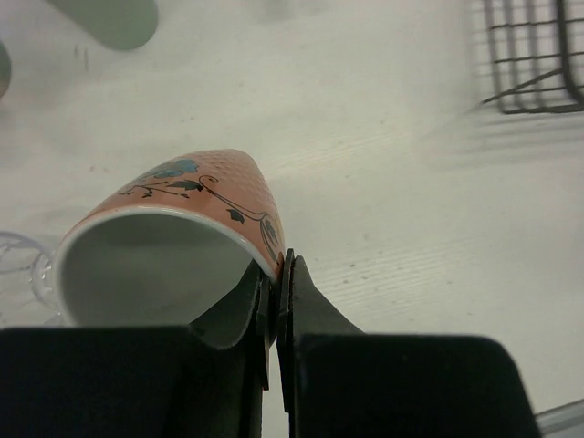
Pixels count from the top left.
(1) Could you estimate how far the spot at <335, 223> is from the camera? A rough figure will do. Say it as you would aloud.
Solution: thirty-two centimetres
(2) Compute the depth of the spot at <557, 400> in camera coordinates. A rough figure will do. Say it as you would aloud.
Solution: thirty-five centimetres
(3) What's the camera depth reading for the spot at <374, 327>? A rough figure will do. Say it as you would aloud.
Solution: thirty-three centimetres
